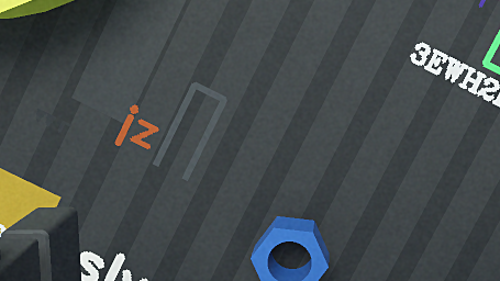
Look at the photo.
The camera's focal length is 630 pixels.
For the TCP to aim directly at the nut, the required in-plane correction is 0.7 cm left and 2.6 cm down.
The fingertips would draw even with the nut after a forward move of 4.6 cm.
